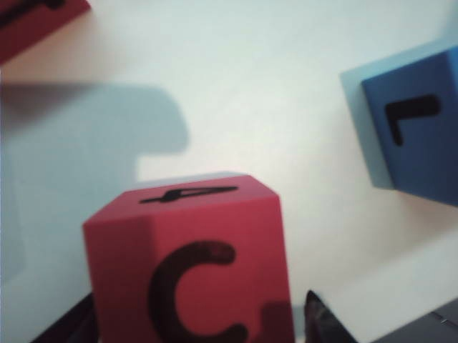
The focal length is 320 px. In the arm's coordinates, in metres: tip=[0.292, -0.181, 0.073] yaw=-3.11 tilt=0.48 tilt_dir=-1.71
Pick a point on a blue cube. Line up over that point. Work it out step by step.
Blue cube: pixel (412, 99)
Going straight down, the gripper lands at: (203, 302)
Gap right in the image ~ 0.068 m
Gap up in the image ~ 0.063 m
Image right, in the arm's axes = (cos(yaw), sin(yaw)) = (cos(-3.11), sin(-3.11)) = (-1.000, -0.032)
Image up, in the arm's axes = (-sin(yaw), cos(yaw)) = (0.032, -1.000)
Move = gap right * image right + gap up * image up = 0.068 * (-1.000, -0.032) + 0.063 * (0.032, -1.000) = (-0.066, -0.065) m
New position = tip + move = (0.292, -0.181) + (-0.066, -0.065) = (0.226, -0.246) m
Length of the move = sqrt((-0.066)**2 + (-0.065)**2) = 0.093 m
Lined up to begin with (within 0.02 m)? 0.093 >= 0.02, so no
